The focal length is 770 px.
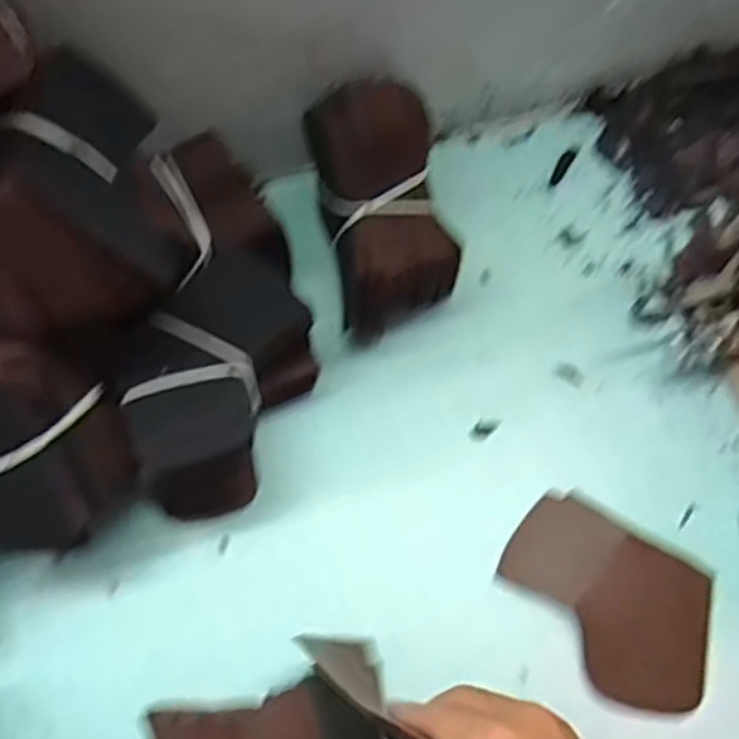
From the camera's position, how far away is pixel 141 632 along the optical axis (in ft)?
1.583

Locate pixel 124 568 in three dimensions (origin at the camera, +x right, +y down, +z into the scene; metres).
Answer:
(-0.156, 0.126, 0.491)

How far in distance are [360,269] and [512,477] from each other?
171 mm

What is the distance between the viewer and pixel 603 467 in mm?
512

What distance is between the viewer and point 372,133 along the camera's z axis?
48.0cm

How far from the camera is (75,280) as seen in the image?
0.389 metres

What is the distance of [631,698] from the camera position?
456 millimetres

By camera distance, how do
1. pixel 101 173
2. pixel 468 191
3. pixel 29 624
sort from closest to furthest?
pixel 101 173 < pixel 29 624 < pixel 468 191

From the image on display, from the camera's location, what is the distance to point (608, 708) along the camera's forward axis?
0.453 m

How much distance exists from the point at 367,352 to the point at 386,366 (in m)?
0.017

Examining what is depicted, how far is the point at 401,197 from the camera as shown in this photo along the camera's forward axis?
0.515 m

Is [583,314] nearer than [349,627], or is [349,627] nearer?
[349,627]

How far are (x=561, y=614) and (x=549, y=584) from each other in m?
0.019

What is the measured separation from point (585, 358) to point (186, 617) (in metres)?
0.319

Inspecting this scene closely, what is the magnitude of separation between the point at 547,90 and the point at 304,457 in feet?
1.147

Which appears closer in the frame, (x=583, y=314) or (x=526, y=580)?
(x=526, y=580)

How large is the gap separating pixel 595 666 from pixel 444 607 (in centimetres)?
9.6

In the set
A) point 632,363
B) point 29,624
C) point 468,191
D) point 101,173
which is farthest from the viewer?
point 468,191

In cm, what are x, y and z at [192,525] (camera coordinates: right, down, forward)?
(-11.5, 10.1, 50.1)

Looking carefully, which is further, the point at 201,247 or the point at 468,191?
the point at 468,191

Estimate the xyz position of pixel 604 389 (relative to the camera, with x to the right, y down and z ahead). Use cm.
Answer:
(16.2, 1.3, 53.2)

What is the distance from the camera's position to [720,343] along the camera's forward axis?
51.1 cm

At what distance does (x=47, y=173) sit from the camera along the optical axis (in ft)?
1.274
